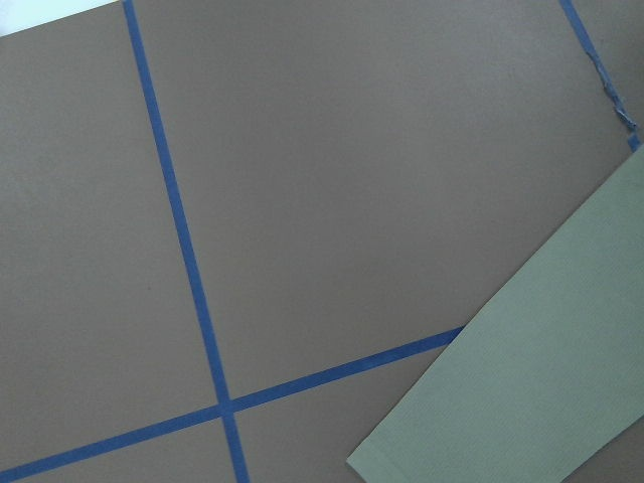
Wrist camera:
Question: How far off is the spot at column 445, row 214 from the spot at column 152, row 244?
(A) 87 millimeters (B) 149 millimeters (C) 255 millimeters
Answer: C

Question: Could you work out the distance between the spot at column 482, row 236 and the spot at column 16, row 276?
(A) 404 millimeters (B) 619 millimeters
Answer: A

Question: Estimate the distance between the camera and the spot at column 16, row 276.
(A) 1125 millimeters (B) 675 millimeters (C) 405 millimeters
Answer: C

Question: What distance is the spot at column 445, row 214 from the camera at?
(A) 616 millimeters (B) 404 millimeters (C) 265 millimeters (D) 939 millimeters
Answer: B

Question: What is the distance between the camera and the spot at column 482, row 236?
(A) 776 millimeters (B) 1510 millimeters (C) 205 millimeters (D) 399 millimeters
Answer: D

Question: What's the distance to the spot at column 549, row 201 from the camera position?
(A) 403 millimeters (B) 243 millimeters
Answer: A

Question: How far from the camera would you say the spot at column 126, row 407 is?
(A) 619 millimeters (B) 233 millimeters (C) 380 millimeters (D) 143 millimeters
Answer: C

